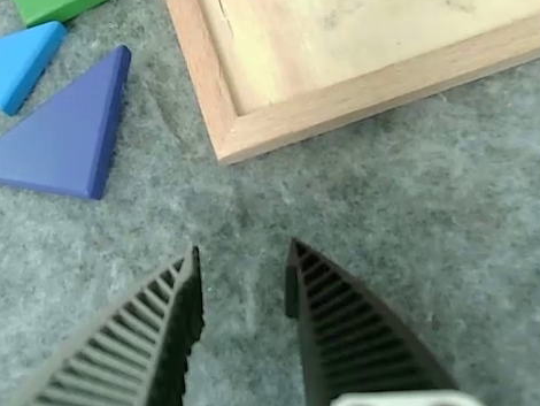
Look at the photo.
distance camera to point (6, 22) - 162 millimeters
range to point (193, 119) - 151 millimeters
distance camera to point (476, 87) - 142 millimeters
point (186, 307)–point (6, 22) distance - 116 millimeters
